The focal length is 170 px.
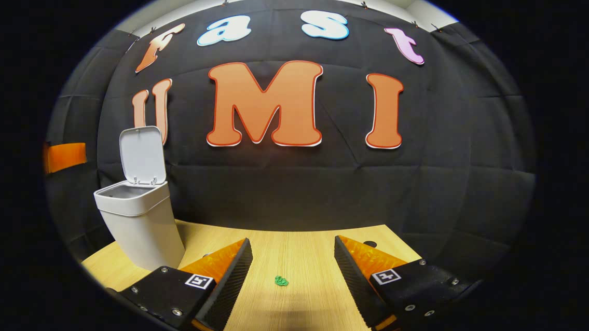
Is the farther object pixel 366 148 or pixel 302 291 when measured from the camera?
pixel 366 148

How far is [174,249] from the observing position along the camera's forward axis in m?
0.331

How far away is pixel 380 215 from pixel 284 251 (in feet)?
1.372

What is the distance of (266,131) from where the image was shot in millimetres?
491

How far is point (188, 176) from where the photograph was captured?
20.56 inches

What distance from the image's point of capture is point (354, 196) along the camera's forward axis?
0.572 meters

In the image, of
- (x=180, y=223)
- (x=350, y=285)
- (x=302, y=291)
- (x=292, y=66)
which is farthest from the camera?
(x=180, y=223)

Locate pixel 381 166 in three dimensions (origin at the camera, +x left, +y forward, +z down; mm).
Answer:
(-311, 540, 3)

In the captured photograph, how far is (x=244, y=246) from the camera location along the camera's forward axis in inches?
4.83

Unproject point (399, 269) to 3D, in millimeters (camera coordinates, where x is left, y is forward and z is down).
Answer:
(-62, 64, 68)

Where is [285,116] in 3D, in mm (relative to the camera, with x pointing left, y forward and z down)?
(26, 482, -166)

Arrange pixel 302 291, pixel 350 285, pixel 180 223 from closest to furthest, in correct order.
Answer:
pixel 350 285, pixel 302 291, pixel 180 223

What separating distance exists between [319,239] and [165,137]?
73.3cm

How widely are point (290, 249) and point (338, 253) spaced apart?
0.452m

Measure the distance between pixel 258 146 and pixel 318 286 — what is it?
1.635 ft

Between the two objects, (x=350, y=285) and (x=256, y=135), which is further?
(x=256, y=135)

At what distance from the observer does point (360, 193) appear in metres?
0.569

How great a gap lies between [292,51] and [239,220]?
2.390ft

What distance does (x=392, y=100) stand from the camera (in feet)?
1.581

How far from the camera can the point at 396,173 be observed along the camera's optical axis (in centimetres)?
55.0

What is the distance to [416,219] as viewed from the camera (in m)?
0.605

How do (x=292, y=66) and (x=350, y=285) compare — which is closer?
(x=350, y=285)

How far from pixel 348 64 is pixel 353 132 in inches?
11.05
